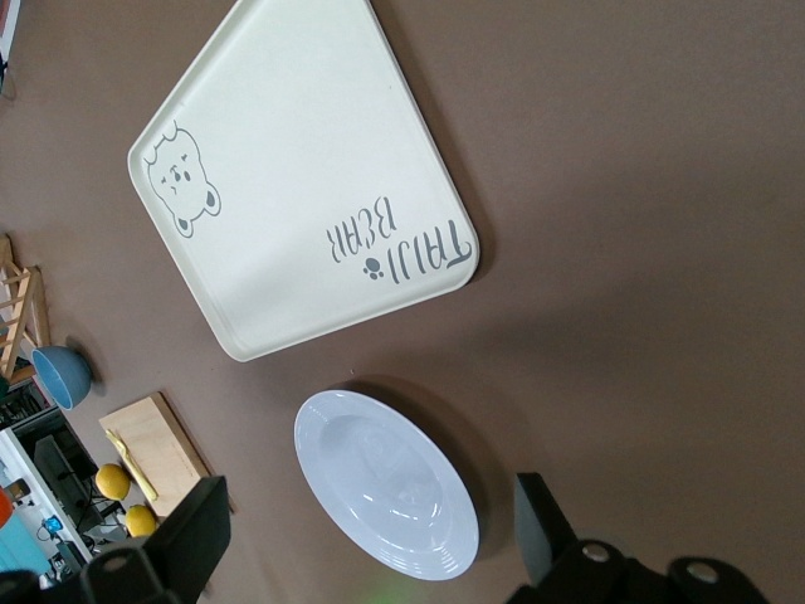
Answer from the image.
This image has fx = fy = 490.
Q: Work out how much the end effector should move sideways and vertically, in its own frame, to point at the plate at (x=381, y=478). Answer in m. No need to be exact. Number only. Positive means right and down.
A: [-0.01, 0.16]
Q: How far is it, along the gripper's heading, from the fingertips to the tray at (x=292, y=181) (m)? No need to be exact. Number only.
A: 0.27
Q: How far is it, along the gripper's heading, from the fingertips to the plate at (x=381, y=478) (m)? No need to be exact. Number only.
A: 0.32
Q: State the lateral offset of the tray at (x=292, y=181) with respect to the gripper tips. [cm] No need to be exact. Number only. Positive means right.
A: -8
